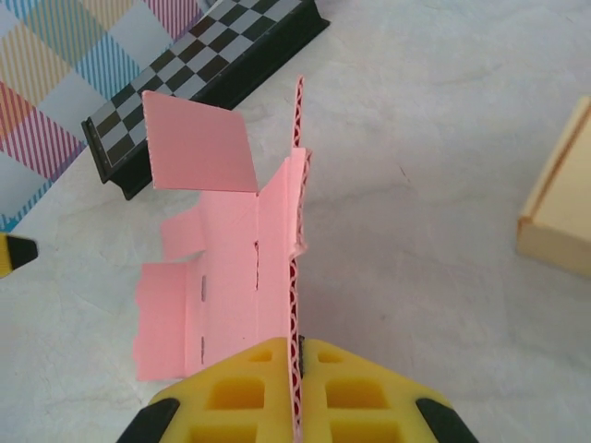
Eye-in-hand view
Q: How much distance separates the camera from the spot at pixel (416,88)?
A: ~36.0 centimetres.
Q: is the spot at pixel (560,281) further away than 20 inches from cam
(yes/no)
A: No.
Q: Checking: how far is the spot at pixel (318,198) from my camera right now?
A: ~34.6 centimetres.
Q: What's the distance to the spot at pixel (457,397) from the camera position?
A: ~22.4 centimetres.
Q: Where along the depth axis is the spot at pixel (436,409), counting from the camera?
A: ~5.9 centimetres.
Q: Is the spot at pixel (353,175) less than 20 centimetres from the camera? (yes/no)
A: No.
